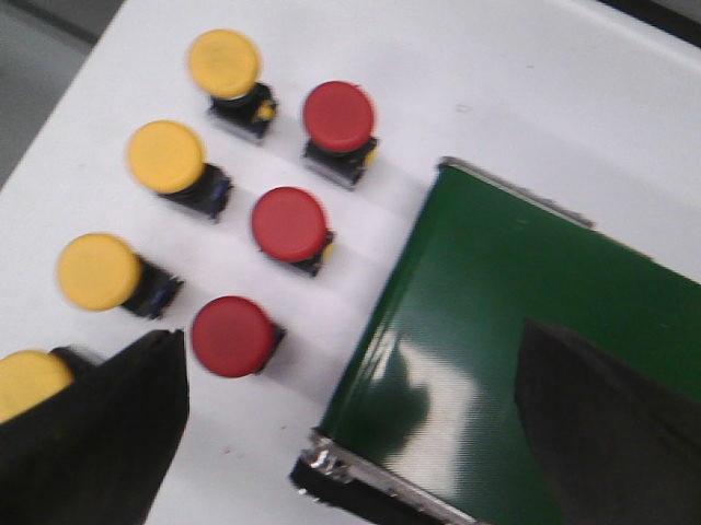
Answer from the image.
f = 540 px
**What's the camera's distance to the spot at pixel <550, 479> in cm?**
Roughly 10.3 cm.

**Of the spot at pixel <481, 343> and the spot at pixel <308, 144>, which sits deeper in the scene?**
The spot at pixel <308, 144>.

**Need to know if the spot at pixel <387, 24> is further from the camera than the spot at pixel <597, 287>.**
Yes.

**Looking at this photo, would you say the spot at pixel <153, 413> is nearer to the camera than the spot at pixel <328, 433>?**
Yes.

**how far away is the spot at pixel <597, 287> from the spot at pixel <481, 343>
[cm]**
Roughly 6.4 cm.

